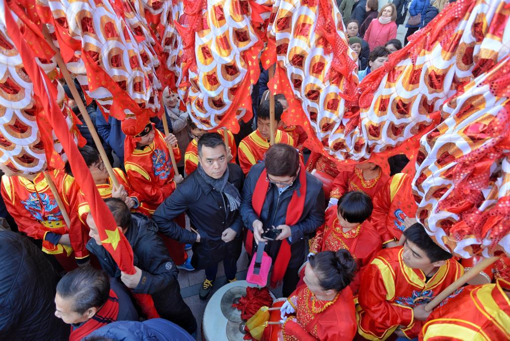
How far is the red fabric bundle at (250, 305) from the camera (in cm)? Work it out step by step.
Edges: (237, 309), (269, 290)
Real size ≈ 29.1 cm
Apparent size = √((269 - 237)² + (309 - 290)²) = 37 px
Focal length ≈ 300 px
Distance from the camera = focal length × real size / apparent size = 300 × 29.1 / 37 = 235.9 cm
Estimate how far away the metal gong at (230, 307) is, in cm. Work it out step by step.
Edges: (236, 285), (231, 322)
Real size ≈ 30.3 cm
Apparent size = √((236 - 231)² + (322 - 285)²) = 37 px
Distance from the camera = focal length × real size / apparent size = 300 × 30.3 / 37 = 245.7 cm
